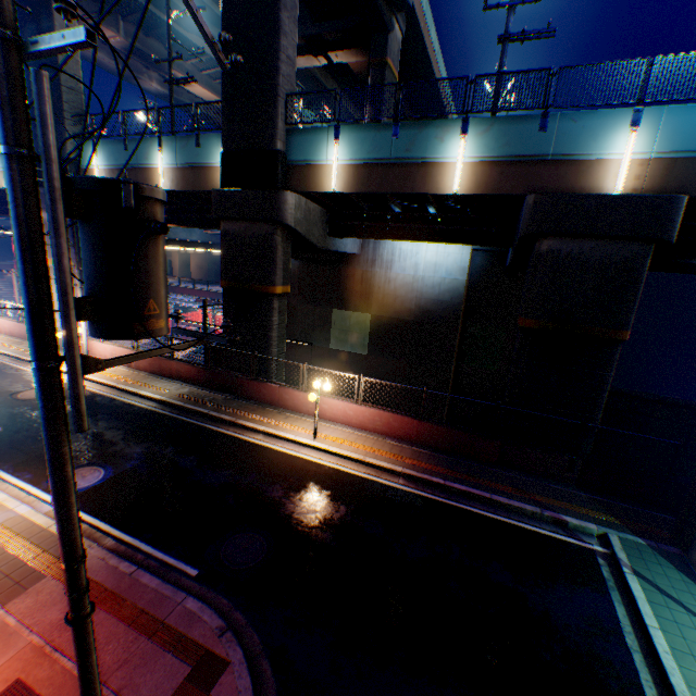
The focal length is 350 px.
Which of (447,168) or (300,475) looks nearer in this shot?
(300,475)

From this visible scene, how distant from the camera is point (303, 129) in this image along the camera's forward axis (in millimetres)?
14852

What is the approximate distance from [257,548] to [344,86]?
46.5 metres

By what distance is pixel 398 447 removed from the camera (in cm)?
1298

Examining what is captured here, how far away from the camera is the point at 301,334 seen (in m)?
27.2

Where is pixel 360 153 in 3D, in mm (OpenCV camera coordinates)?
(509, -7897, 14156)

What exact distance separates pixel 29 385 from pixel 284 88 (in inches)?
688

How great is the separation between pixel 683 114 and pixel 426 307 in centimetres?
1424

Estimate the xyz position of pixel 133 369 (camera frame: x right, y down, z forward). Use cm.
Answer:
(-1143, 113, 1852)

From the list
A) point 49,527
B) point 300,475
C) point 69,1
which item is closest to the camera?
point 69,1

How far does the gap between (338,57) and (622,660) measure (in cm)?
3799

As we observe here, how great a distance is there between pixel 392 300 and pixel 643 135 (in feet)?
48.8

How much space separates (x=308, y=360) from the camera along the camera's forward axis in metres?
27.4

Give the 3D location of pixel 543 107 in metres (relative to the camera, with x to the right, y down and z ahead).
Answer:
(6.46, -7.97, 11.52)

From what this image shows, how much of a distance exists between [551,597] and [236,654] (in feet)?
21.8

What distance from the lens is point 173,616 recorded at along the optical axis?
6430 millimetres

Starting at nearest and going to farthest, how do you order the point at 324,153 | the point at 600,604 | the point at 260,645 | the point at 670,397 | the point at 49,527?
the point at 260,645, the point at 600,604, the point at 49,527, the point at 324,153, the point at 670,397

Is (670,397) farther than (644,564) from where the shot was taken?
Yes

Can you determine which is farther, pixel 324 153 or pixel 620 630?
pixel 324 153

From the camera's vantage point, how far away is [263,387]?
15516mm

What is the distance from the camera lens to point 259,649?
6184 mm

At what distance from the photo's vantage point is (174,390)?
642 inches

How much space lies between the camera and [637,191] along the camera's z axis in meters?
11.1
